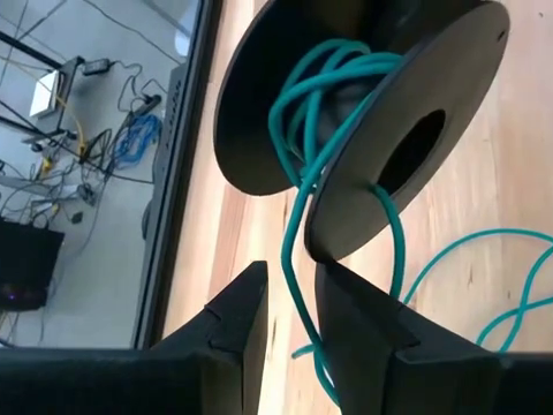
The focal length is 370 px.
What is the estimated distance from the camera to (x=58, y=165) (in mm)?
2452

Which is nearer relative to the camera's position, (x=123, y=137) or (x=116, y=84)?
(x=123, y=137)

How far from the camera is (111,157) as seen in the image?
80.25 inches

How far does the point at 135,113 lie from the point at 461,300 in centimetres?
206.5

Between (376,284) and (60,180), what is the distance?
8.497ft

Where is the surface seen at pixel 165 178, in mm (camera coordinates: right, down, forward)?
(-112, -29, 372)

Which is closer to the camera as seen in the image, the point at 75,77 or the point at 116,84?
the point at 116,84

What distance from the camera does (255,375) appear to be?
7.1cm

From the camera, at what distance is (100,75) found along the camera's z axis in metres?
2.391

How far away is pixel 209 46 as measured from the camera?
412mm

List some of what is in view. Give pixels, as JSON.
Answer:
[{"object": "spool", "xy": [353, 104]}, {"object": "teal cord", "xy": [292, 271]}]

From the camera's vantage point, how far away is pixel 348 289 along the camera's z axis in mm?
82

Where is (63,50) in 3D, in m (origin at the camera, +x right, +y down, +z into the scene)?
(-1.699, -1.256, 2.900)

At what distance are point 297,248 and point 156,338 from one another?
0.167m

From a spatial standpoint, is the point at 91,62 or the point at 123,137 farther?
the point at 91,62

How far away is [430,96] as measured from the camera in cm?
8.6

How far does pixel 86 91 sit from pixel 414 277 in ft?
8.938

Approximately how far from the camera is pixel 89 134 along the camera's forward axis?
226.7 cm
